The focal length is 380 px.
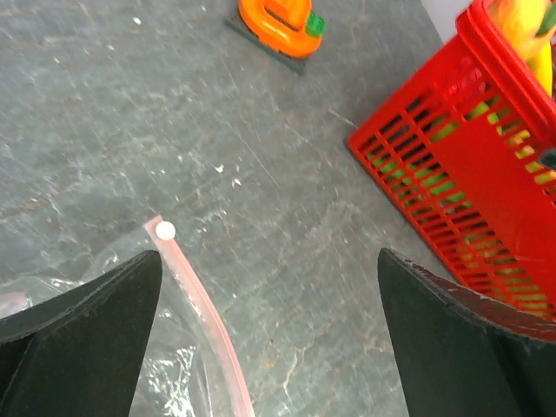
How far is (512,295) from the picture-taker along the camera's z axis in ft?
1.518

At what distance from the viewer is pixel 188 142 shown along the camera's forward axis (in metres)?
0.419

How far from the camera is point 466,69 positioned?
0.356 metres

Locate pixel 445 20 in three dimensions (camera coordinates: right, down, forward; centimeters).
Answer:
(36.6, -41.2, 82.2)

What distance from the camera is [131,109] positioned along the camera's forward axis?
39.8 cm

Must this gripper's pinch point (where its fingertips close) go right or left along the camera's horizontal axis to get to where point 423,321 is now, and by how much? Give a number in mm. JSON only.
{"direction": "right", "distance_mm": 45}

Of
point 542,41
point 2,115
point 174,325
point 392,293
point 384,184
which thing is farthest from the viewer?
point 384,184

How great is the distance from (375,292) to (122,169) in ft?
1.092

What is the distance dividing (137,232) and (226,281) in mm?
101

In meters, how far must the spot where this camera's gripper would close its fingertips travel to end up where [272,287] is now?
0.270

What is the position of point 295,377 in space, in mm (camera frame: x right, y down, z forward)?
(18, 176, 390)

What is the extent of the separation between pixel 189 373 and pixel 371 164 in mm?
351

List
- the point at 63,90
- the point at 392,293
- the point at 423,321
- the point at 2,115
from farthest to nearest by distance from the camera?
1. the point at 63,90
2. the point at 2,115
3. the point at 392,293
4. the point at 423,321

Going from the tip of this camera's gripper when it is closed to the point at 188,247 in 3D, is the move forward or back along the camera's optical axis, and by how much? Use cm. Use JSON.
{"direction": "forward", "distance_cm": 23.1}

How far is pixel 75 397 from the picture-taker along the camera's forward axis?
0.275 ft

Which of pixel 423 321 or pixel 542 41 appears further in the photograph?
pixel 542 41

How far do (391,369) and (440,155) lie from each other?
0.850 feet

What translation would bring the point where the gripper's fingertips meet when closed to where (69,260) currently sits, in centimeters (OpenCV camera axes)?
(-17.8, 2.6, 17.5)

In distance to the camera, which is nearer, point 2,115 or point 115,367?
point 115,367

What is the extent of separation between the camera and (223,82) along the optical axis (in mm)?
470

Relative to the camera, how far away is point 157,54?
1.434 ft

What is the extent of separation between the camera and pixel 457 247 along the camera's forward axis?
48.4 centimetres

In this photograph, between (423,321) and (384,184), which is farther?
(384,184)

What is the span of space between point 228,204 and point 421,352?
0.328 metres

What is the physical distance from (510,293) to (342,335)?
0.217 metres

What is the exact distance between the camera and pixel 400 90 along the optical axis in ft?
1.384

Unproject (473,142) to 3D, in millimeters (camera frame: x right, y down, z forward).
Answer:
(202, -69, 390)
